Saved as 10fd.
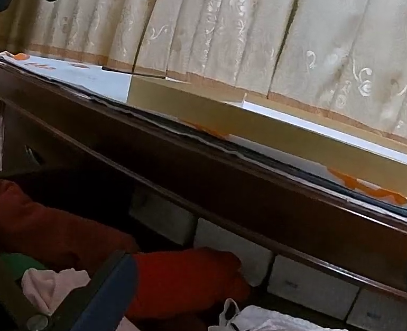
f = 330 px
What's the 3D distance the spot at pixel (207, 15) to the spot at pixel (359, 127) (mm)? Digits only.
515

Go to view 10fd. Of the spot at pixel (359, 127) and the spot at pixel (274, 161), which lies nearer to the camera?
spot at pixel (274, 161)

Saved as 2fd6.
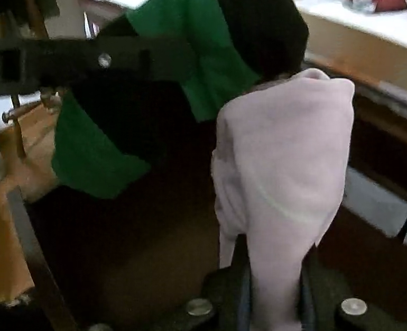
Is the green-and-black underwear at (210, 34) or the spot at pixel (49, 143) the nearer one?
green-and-black underwear at (210, 34)

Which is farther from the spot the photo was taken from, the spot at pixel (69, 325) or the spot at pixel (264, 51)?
spot at pixel (69, 325)

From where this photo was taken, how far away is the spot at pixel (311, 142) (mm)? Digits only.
97

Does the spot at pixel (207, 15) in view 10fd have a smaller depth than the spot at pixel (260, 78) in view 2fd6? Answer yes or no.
no

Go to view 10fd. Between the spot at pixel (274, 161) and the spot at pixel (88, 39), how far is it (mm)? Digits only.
1021

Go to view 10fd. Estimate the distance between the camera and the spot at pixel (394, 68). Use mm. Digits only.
637

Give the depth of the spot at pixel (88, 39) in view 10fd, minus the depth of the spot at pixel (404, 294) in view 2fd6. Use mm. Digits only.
817

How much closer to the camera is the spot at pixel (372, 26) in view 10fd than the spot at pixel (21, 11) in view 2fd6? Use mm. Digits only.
486

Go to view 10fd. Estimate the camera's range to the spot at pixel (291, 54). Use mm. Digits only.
756

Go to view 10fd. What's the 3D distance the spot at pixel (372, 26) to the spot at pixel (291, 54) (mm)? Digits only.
212

